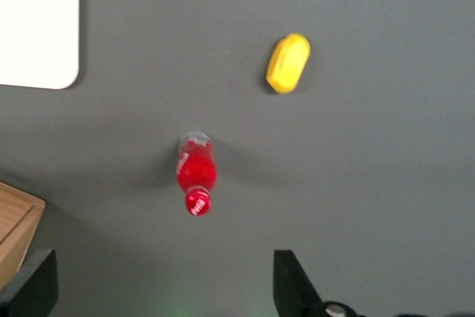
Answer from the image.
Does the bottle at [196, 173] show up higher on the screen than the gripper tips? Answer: yes
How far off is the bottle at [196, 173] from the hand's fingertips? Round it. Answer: ~11 inches
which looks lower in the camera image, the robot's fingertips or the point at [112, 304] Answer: the point at [112, 304]
